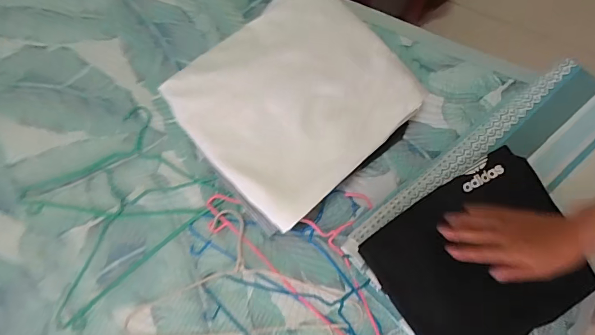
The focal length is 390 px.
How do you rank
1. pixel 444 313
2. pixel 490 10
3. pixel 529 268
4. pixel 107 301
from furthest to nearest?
1. pixel 490 10
2. pixel 107 301
3. pixel 444 313
4. pixel 529 268

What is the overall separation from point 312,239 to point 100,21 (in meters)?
0.63

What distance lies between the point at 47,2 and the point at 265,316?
0.78 m

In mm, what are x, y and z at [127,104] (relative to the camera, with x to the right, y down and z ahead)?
(-330, -123, 763)

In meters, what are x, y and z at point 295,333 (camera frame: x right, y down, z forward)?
(-0.002, 0.272, 0.629)

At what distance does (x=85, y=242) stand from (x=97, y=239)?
0.076 ft

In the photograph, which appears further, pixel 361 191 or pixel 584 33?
pixel 584 33

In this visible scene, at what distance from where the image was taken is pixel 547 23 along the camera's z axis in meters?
1.45

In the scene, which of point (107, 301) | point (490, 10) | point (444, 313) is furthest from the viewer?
point (490, 10)

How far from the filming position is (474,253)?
528 millimetres

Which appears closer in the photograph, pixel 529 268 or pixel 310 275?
pixel 529 268

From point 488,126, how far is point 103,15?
0.79m

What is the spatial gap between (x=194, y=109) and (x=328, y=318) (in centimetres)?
40.0

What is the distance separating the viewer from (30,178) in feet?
2.38

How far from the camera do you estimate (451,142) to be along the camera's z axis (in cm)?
69.5

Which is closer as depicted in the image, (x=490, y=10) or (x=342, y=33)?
(x=342, y=33)

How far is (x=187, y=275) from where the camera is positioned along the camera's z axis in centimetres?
66.5

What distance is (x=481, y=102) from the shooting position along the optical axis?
28.14 inches

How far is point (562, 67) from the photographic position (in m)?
0.67

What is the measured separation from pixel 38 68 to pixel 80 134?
170mm

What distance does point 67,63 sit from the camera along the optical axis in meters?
0.78

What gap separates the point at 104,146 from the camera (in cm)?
72.7

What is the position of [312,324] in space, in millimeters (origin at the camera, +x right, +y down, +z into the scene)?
(25, 257, 632)
